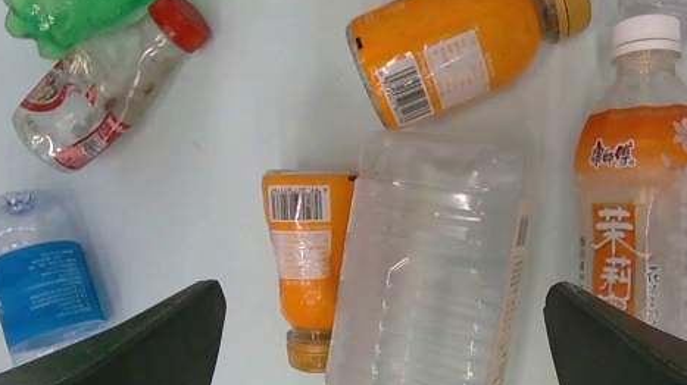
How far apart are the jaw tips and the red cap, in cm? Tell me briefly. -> The fingertips are 31.0 centimetres from the red cap.
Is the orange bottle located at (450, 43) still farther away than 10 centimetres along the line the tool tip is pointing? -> Yes.
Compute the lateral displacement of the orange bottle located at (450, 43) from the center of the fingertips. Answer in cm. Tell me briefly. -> My estimate is 3.1 centimetres right.
